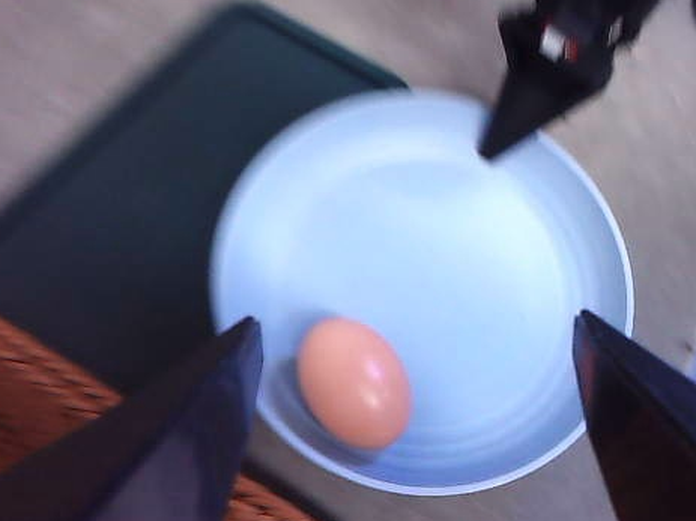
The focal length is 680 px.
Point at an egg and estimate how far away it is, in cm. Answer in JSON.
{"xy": [354, 382], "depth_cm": 29.6}
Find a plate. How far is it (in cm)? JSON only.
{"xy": [370, 216], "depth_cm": 38.1}
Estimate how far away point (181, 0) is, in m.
0.489
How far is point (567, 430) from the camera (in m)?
0.316
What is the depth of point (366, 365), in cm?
30.0
